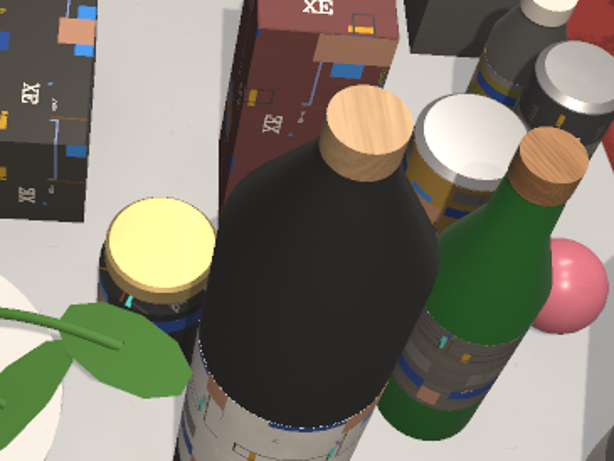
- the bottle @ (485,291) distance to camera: 59 centimeters
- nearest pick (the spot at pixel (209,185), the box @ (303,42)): the box @ (303,42)
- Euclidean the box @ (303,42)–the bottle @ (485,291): 15 centimeters
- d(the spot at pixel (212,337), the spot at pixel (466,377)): 18 centimeters
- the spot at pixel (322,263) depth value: 45 centimeters
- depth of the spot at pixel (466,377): 65 centimeters
